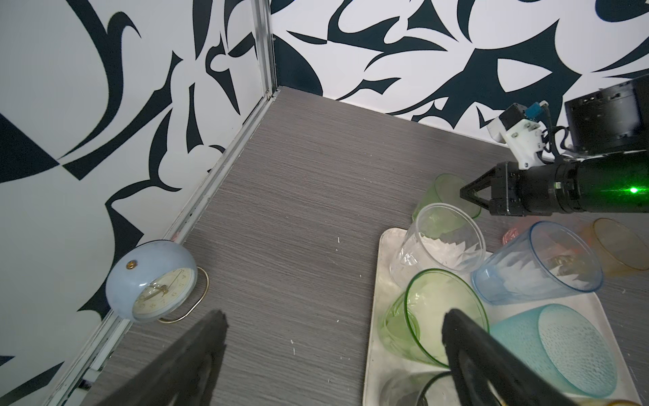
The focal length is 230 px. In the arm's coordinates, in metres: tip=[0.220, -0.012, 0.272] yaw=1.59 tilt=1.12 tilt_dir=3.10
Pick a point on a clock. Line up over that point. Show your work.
Clock: pixel (154, 275)
Spot straight below the gripper: (306, 360)
Error right in the picture ≈ -0.178 m
Error up in the picture ≈ 0.069 m
Picture right, in the arm's axes = (cos(yaw), sin(yaw)) = (cos(1.59), sin(1.59)) = (-0.019, 1.000)
Picture up, in the arm's axes = (-sin(yaw), cos(yaw)) = (-1.000, -0.019)
Move = error right · picture right + error up · picture up = -0.178 · (-0.019, 1.000) + 0.069 · (-1.000, -0.019) = (-0.066, -0.179) m
Target = tip + move = (0.220, -0.012) + (-0.066, -0.179) = (0.154, -0.191) m
Distance to move = √((-0.066)² + (-0.179)²) = 0.191 m
Lined up to begin with (within 0.02 m)? 0.191 ≥ 0.02, so no
